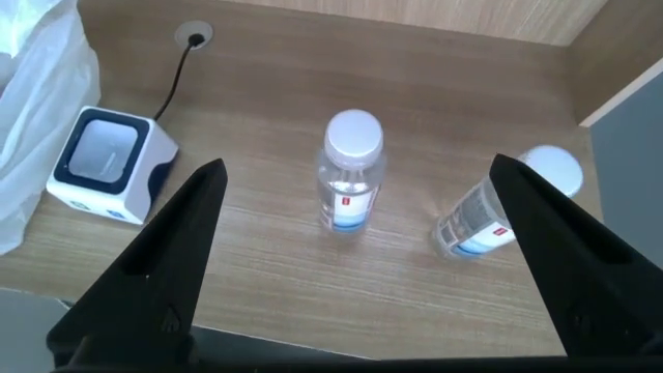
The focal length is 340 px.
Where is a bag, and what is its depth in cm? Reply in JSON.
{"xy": [49, 65], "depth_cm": 39.3}
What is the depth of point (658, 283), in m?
0.07
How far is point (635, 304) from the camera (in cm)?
6.5
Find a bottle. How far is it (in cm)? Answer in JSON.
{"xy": [350, 155], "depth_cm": 24.9}
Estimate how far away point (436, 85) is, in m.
0.48
